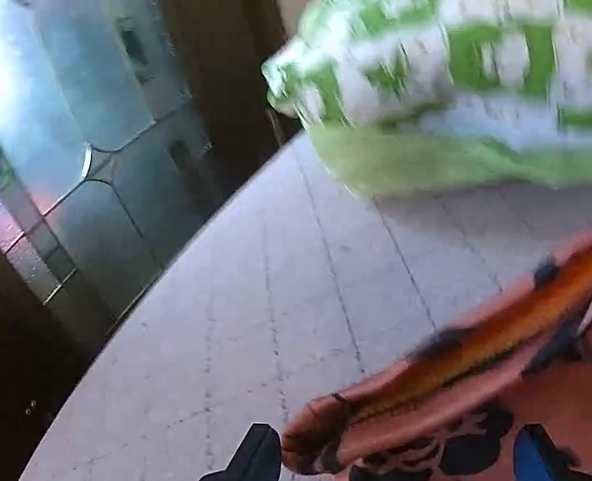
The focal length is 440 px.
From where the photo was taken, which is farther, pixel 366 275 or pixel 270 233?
pixel 270 233

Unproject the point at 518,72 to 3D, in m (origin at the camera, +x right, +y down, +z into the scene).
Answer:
(0.091, -0.077, 0.164)

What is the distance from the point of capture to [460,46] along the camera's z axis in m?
0.17

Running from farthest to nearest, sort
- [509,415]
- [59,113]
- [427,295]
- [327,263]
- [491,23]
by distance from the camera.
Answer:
[59,113] > [327,263] > [427,295] > [491,23] > [509,415]

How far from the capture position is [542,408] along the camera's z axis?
0.13 metres

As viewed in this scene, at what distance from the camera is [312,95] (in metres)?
0.21

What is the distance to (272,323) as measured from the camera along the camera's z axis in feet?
0.74

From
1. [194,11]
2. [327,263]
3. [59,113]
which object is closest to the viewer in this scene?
[327,263]

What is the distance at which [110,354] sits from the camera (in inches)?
9.91

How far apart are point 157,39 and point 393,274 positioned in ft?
1.97

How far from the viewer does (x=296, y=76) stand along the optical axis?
211mm

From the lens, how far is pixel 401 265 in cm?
22.6

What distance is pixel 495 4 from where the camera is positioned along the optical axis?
6.43 inches

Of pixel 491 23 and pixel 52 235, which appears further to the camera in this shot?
pixel 52 235

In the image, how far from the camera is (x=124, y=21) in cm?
58.0

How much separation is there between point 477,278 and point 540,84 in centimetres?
9.9

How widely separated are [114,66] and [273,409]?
1.961 feet

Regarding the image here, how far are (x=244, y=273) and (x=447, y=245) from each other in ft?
0.39

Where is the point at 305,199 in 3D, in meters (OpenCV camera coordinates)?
(0.006, -0.028, 0.299)

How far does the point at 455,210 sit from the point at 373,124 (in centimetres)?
7.7

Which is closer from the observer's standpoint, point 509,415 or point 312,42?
point 509,415

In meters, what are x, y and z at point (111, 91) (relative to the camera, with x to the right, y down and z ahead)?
(-0.286, -0.229, 0.601)

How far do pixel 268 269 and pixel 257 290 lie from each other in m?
0.02
